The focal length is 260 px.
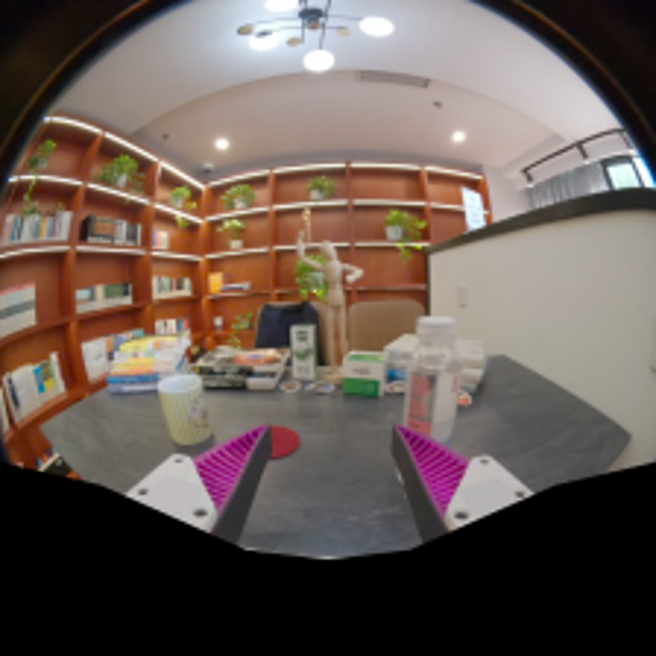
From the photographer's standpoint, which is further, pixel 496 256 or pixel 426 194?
pixel 426 194

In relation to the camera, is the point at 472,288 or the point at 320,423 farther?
the point at 472,288

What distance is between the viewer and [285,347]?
1.17 metres

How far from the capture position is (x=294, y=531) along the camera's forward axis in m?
0.19

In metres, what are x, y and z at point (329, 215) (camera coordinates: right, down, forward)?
(-0.002, -1.134, 2.440)

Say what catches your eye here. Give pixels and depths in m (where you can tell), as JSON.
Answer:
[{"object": "clear plastic bottle", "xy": [434, 382]}, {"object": "pale yellow cup", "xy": [185, 408], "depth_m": 0.315}, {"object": "white partition", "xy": [557, 294]}, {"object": "dark grey table", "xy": [329, 440], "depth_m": 0.357}, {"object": "small red coaster", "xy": [285, 443], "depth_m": 0.346}]

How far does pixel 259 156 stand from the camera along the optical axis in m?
2.13

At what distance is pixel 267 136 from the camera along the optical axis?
1.78m

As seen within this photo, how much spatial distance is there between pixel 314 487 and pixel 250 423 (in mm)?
194

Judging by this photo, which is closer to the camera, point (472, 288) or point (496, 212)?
point (472, 288)

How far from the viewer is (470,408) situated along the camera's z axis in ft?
1.31

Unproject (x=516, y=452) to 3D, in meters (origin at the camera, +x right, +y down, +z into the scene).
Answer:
(0.261, 0.175, 0.247)

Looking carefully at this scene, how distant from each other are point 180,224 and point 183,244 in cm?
36.5

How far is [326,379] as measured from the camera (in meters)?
0.59

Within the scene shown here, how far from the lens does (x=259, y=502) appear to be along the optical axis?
0.23m

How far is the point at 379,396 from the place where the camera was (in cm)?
50.0

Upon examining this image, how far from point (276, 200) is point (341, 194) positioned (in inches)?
26.63

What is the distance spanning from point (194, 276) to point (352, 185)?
1983 millimetres
